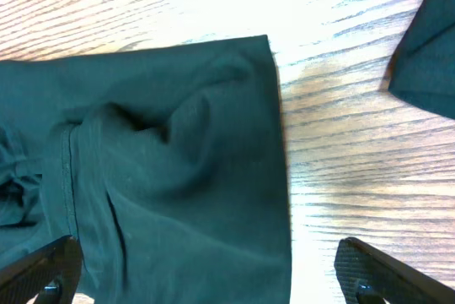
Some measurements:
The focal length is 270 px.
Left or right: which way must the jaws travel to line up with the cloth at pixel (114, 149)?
Left.
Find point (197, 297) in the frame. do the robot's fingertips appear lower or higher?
Higher.
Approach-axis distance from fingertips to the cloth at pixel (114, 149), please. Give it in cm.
9.7 centimetres.
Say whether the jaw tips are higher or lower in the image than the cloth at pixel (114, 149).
Lower.
